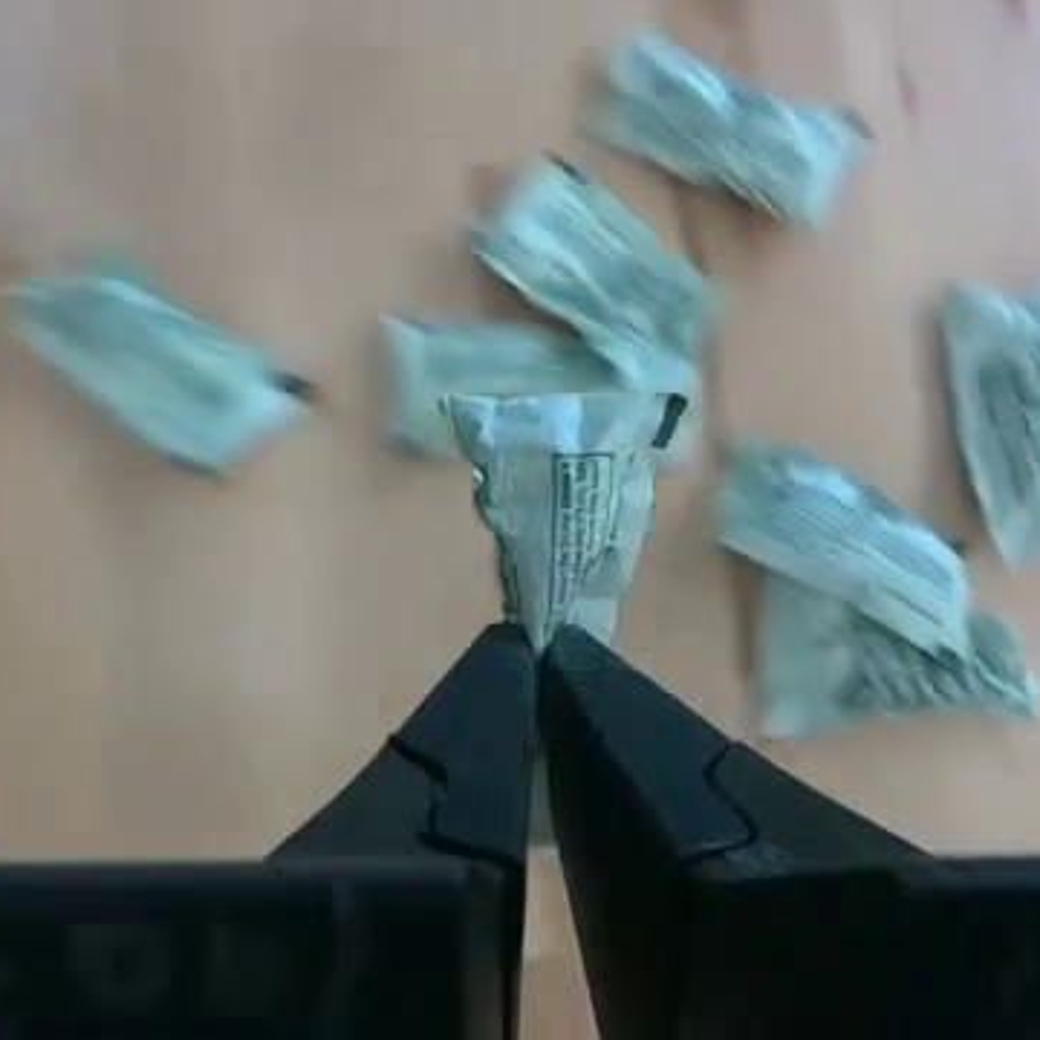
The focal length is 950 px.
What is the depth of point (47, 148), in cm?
18.7
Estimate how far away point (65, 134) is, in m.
0.188
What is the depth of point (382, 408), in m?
0.184
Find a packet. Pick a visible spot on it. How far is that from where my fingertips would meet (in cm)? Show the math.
Where the fingertips would meet: at (553, 676), depth ≈ 10.9 cm
Packet: at (743, 143), depth ≈ 18.9 cm
Ahead = object depth − fingertip depth = 18.9 − 10.9 = 8.0 cm
Right of the fingertips ≈ 4.6 cm
Down from the fingertips ≈ -9.4 cm
Straight-line distance = √(ahead² + right² + down²) = √(8.0² + 4.6² + (-9.4)²) = 13.2 cm
